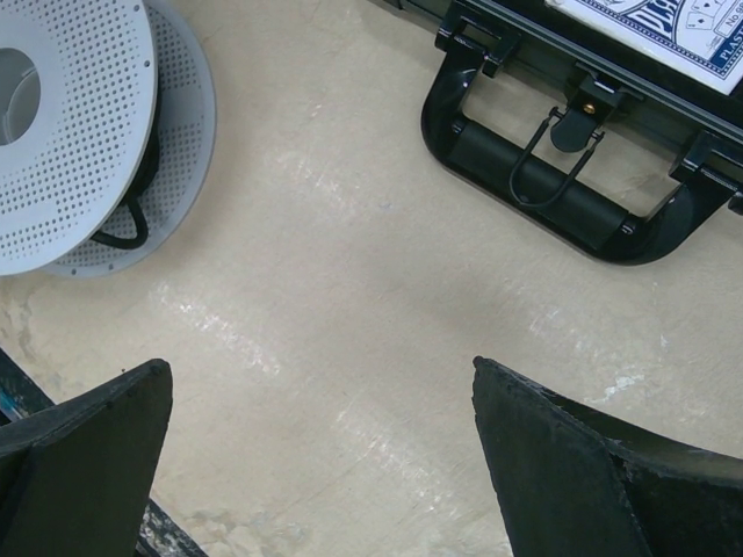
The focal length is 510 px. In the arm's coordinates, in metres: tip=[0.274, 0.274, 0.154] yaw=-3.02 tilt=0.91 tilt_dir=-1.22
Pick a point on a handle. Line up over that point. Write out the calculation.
Handle: at (622, 238)
Spot straight below the gripper: (392, 348)
Gap right in the picture ≈ 0.111 m
Gap up in the picture ≈ 0.055 m
Picture right, in the arm's axes = (cos(yaw), sin(yaw)) = (cos(-3.02), sin(-3.02)) = (-0.993, -0.121)
Picture up, in the arm's axes = (-sin(yaw), cos(yaw)) = (0.121, -0.993)
Move = gap right * picture right + gap up * picture up = 0.111 * (-0.993, -0.121) + 0.055 * (0.121, -0.993) = (-0.104, -0.068) m
Target = tip + move = (0.274, 0.274) + (-0.104, -0.068) = (0.170, 0.206) m
Distance to move = sqrt((-0.104)^2 + (-0.068)^2) = 0.124 m
Lined up before the move (within 0.02 m)? 0.124 >= 0.02, so no
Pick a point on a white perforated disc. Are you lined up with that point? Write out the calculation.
White perforated disc: at (4, 179)
Spot straight below the gripper: (392, 348)
Gap right in the picture ≈ -0.202 m
Gap up in the picture ≈ 0.092 m
Picture right, in the arm's axes = (cos(yaw), sin(yaw)) = (cos(-3.02), sin(-3.02)) = (-0.993, -0.121)
Picture up, in the arm's axes = (-sin(yaw), cos(yaw)) = (0.121, -0.993)
Move = gap right * picture right + gap up * picture up = -0.202 * (-0.993, -0.121) + 0.092 * (0.121, -0.993) = (0.212, -0.067) m
Target = tip + move = (0.274, 0.274) + (0.212, -0.067) = (0.486, 0.207) m
Distance to move = sqrt(0.212^2 + (-0.067)^2) = 0.222 m
Lined up (within 0.02 m)? 0.222 >= 0.02, so no
